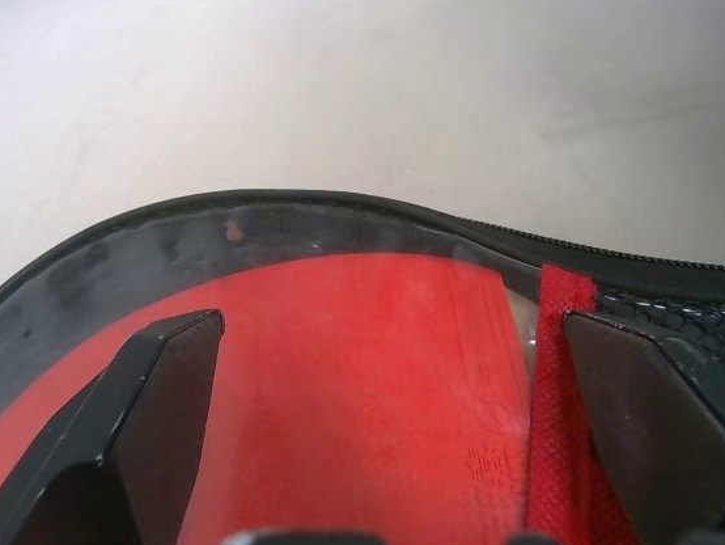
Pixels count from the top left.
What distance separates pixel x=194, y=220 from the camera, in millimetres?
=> 146
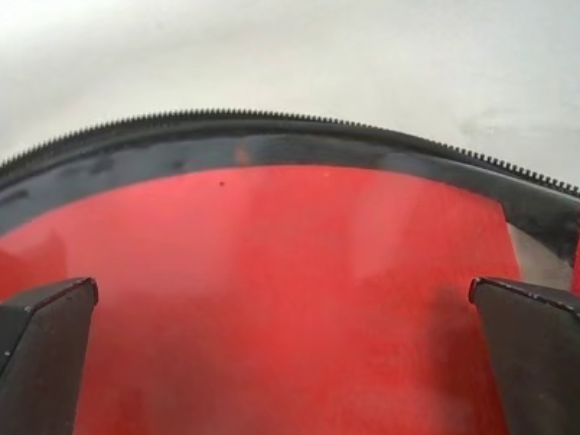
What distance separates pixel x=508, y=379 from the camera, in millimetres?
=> 89
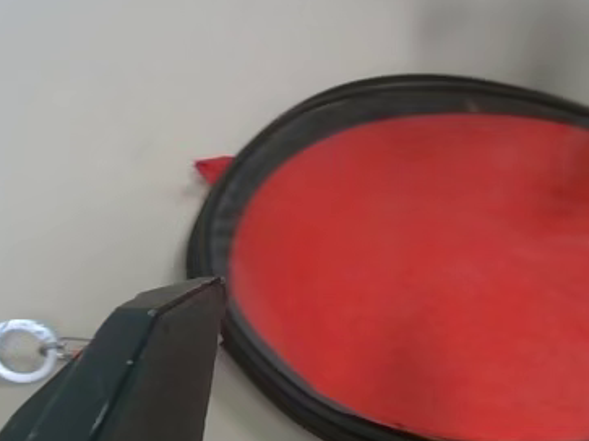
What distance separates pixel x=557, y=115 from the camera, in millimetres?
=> 237
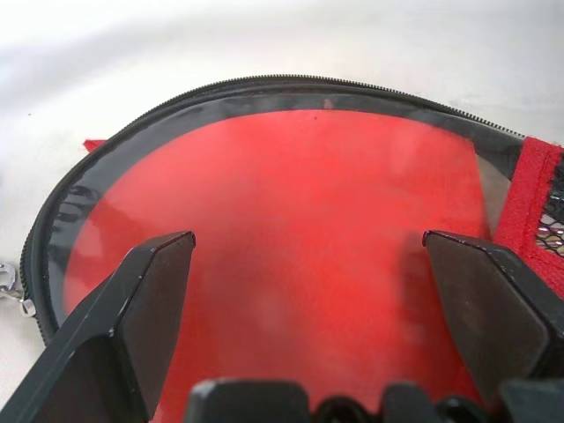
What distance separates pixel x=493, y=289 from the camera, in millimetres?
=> 71
